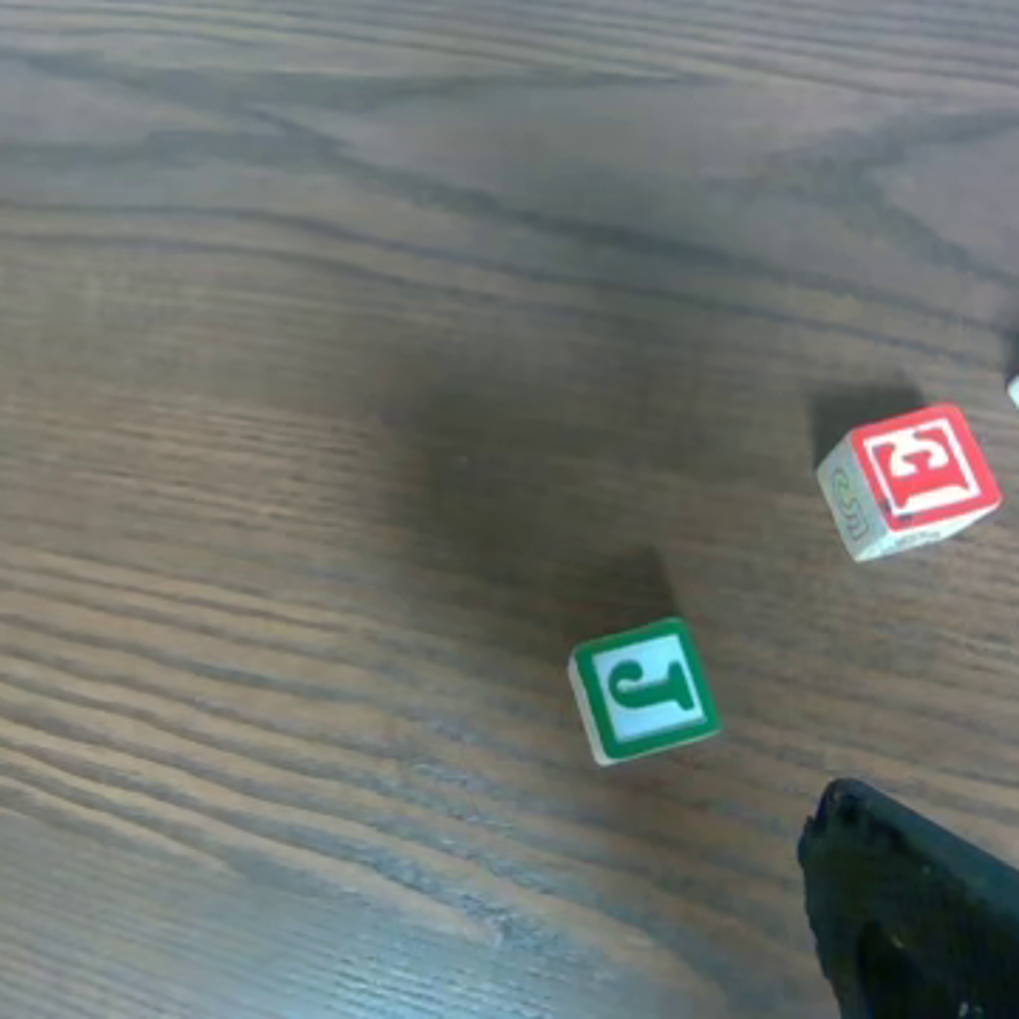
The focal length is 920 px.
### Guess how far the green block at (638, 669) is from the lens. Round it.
Roughly 23 cm.

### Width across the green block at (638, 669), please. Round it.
Around 3 cm across.

